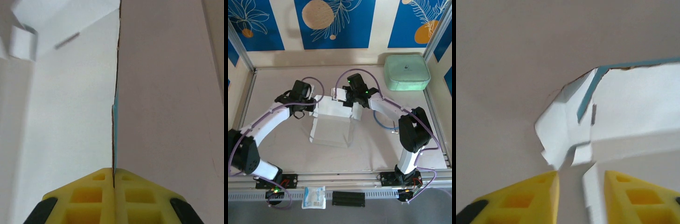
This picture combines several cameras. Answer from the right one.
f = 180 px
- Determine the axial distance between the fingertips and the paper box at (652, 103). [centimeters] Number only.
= 15.1
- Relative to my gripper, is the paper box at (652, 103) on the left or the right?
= right
